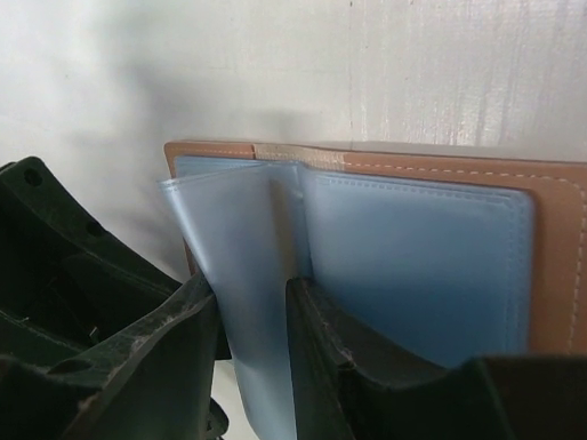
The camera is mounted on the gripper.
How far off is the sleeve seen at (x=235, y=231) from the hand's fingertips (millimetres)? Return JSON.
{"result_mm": 27}
